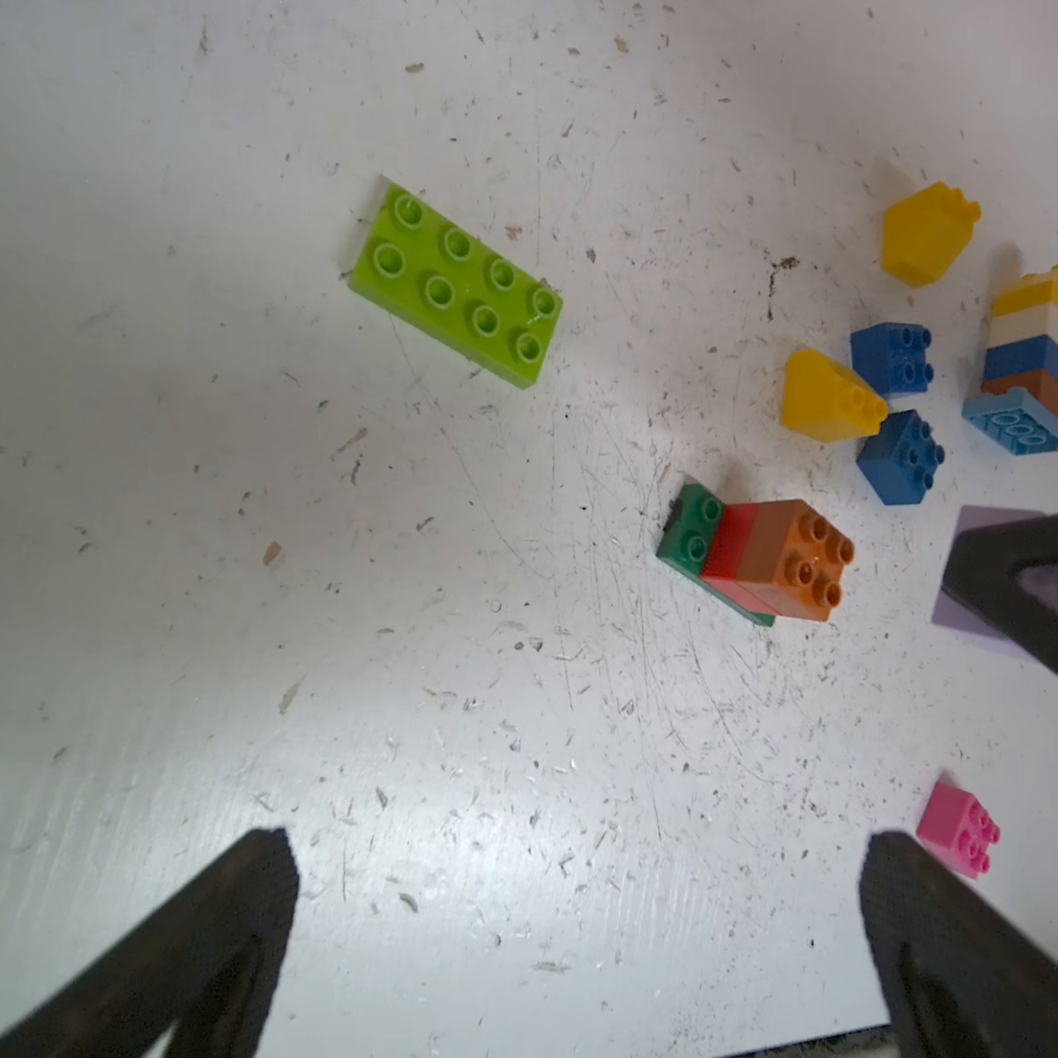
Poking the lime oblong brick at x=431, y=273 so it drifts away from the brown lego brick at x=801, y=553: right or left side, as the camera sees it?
right
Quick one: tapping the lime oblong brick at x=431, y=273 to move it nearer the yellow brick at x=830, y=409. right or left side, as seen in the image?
left
